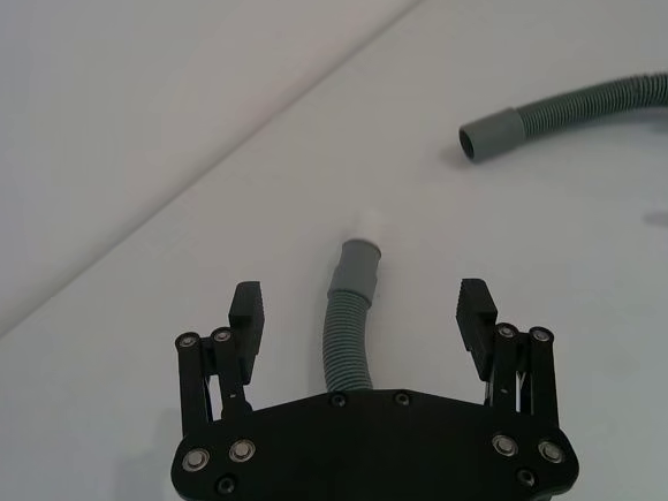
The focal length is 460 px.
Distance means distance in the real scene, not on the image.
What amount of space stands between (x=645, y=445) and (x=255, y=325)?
0.574 ft

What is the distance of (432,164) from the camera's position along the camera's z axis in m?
0.31

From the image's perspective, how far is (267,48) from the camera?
0.33 m

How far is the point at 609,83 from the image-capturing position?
0.948ft

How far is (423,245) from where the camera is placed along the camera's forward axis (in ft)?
0.89

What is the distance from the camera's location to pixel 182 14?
0.27 meters

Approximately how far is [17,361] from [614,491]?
0.31 metres

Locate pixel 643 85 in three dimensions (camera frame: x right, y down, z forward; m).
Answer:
(0.199, -0.106, 0.282)

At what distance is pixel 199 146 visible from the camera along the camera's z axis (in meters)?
0.33

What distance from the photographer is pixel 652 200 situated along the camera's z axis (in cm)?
25.7

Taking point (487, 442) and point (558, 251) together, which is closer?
point (487, 442)

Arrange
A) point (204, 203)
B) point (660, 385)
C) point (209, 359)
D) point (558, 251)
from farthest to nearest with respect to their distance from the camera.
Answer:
point (204, 203)
point (558, 251)
point (660, 385)
point (209, 359)

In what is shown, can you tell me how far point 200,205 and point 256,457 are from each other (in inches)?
9.61

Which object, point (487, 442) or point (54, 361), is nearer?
point (487, 442)

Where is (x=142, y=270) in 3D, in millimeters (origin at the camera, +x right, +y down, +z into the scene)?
(-123, 12, 293)

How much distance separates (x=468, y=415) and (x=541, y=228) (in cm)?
19.4

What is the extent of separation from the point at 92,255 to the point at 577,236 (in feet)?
1.01

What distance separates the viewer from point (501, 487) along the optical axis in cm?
8.9

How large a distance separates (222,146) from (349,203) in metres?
0.12

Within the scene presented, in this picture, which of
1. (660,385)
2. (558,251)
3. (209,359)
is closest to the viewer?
(209,359)

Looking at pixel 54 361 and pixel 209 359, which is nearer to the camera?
pixel 209 359

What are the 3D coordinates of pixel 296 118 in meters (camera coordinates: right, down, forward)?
(-0.029, -0.105, 0.357)

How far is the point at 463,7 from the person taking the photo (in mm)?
412
